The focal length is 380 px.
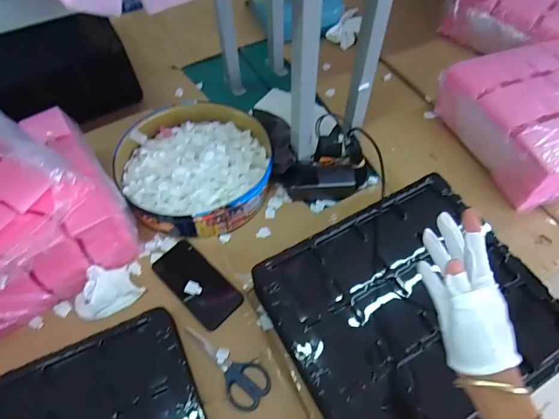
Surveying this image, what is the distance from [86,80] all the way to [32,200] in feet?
1.33

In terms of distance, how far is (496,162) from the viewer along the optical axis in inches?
29.34

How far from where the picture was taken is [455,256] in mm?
408

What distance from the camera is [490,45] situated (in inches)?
37.87

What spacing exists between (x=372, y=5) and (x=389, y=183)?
1.095 feet

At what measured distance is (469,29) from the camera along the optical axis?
3.171ft

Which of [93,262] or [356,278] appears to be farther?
[93,262]

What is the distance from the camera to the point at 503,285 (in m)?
0.58

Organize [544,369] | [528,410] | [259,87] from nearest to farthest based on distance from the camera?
1. [528,410]
2. [544,369]
3. [259,87]

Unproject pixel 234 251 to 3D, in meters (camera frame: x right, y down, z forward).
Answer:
(-0.085, 0.078, 0.710)

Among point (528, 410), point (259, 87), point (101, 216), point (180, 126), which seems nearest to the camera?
point (528, 410)

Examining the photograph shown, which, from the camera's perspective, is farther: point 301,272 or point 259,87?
point 259,87

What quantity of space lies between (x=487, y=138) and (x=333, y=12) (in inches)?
21.67

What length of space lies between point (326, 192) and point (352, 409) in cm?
40.6

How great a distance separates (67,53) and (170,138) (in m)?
0.28

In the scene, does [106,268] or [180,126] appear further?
[180,126]

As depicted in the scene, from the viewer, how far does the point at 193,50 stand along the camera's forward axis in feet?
3.69

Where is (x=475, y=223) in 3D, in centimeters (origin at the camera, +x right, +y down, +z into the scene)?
(20.2, 1.4, 39.3)

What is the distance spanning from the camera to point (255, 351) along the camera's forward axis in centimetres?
61.1

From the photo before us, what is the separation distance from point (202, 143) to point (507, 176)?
0.61m

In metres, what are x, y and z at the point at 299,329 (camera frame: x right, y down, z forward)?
(0.028, 0.175, 0.555)

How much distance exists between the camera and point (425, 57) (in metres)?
1.00

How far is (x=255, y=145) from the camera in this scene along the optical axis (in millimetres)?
819
